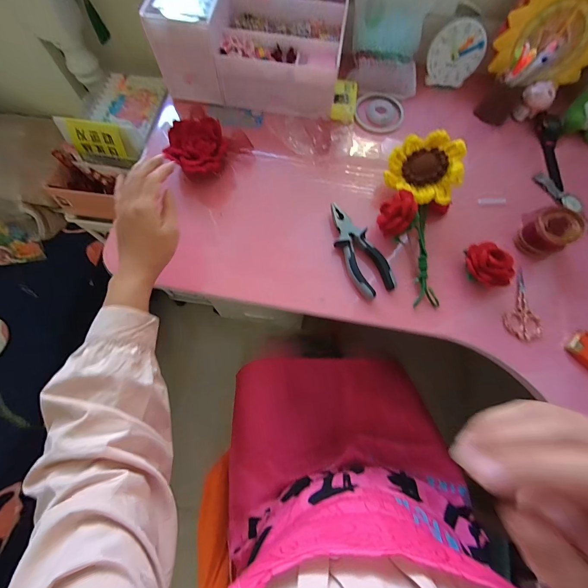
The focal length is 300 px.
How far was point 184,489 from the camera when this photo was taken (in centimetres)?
100.6

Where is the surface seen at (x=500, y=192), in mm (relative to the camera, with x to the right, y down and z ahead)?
(376, -186, 544)

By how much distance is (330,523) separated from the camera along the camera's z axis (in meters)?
0.287

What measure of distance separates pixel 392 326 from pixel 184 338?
0.920 meters

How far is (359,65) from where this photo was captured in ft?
1.751

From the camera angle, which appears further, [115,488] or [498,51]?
[498,51]

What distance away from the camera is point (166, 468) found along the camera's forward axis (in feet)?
1.031

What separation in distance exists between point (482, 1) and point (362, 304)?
54.8 cm

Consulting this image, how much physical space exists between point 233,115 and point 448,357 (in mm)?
672

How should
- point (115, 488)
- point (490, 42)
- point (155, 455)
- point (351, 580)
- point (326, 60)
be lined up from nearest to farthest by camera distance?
point (351, 580) → point (115, 488) → point (155, 455) → point (326, 60) → point (490, 42)

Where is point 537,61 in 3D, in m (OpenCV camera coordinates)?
(0.384, -0.367, 0.471)

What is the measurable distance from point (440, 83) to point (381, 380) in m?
0.585

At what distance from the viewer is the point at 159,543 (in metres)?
0.265

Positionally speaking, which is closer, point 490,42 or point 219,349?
point 490,42

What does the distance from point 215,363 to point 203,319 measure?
6.92 inches

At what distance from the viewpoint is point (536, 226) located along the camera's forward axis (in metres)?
0.426

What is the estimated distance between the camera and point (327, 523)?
286 millimetres

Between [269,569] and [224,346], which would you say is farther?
[224,346]

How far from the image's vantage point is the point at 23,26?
1.877 feet

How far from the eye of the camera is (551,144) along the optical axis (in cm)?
52.9

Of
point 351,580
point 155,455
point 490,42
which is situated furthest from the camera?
point 490,42

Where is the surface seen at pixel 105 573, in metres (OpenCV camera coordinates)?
(-0.123, 0.183, 0.195)

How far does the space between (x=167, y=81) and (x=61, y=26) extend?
260mm
